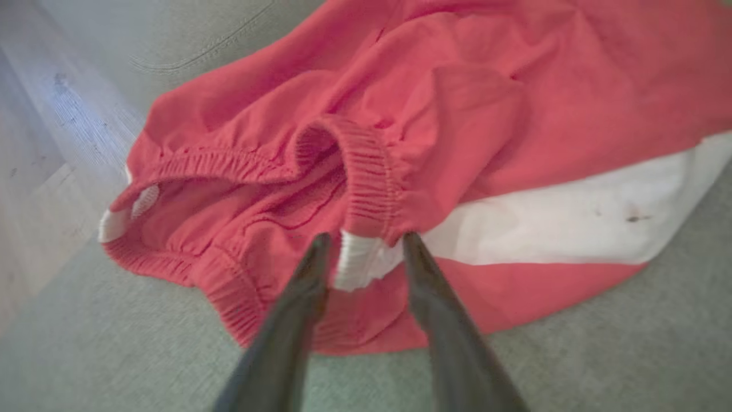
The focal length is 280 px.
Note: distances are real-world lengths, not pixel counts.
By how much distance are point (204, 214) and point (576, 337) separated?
0.18m

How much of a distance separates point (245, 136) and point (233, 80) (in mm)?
39

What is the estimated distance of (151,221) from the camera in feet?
0.51

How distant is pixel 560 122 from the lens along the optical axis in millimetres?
129

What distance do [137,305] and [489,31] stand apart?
0.24 metres

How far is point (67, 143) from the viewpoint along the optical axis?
74.9 centimetres

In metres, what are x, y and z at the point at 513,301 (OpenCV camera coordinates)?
(0.062, 0.035, 0.117)

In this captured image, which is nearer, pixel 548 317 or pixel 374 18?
pixel 548 317

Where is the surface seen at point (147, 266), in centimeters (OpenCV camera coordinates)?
(-12.0, 2.6, 15.1)

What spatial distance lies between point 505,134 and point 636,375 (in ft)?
0.36

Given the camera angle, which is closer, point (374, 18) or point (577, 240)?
point (577, 240)

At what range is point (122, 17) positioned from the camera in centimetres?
31.4

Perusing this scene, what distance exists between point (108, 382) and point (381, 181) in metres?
0.17

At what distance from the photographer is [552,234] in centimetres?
12.1

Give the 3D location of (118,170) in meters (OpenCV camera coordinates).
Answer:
(-0.624, -0.121, 0.685)

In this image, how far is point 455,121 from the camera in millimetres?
124

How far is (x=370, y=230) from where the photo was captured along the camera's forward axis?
0.10 m

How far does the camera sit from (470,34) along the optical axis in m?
0.14

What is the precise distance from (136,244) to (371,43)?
6.90 inches

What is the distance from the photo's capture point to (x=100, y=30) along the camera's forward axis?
32.9 cm

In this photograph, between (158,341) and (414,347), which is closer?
(414,347)
